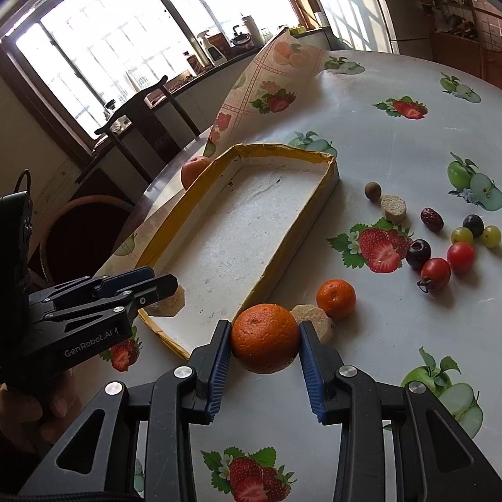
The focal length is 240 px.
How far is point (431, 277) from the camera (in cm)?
17.1
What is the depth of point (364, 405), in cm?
6.0
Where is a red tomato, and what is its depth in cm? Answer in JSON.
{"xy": [460, 255], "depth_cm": 16.7}
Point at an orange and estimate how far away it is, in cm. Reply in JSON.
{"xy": [264, 333], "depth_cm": 10.5}
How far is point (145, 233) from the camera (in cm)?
37.5
